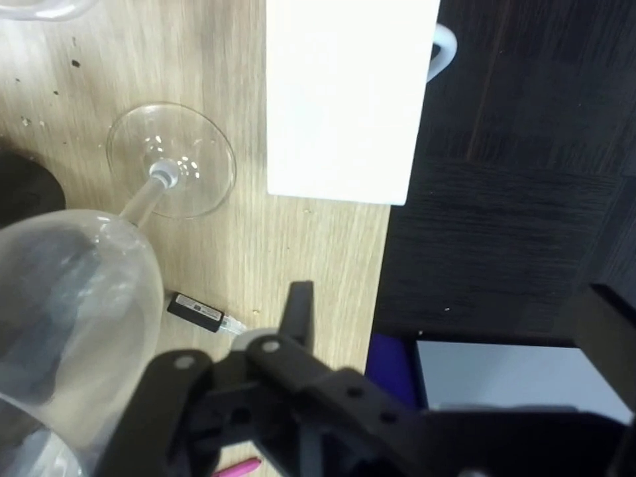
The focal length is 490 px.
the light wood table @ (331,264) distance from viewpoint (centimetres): 35
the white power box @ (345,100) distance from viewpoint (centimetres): 23
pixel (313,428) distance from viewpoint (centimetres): 9
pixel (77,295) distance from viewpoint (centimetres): 19
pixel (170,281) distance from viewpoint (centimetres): 37
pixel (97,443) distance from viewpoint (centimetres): 17
